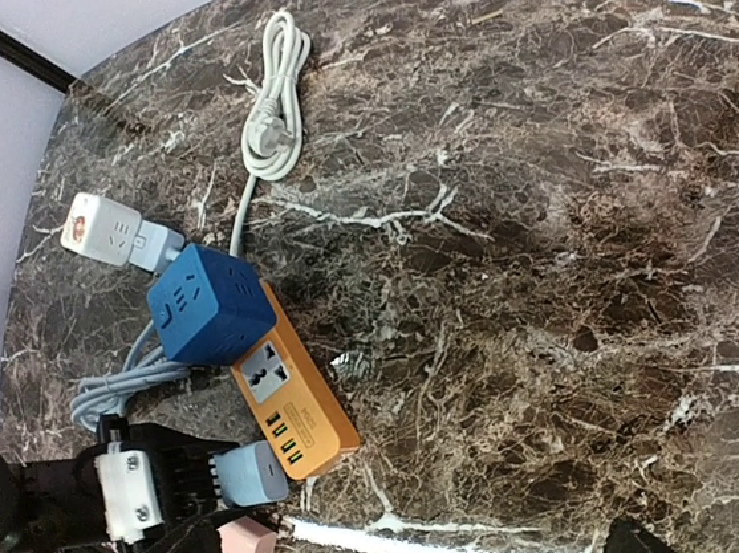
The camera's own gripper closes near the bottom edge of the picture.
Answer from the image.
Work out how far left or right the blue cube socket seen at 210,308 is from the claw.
Left 4.8 inches

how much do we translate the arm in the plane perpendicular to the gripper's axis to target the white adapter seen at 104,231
Left 11.2 inches and up 0.4 inches

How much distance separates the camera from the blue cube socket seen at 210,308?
About 10.1 inches

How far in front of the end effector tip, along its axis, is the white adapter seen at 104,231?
About 11.2 inches

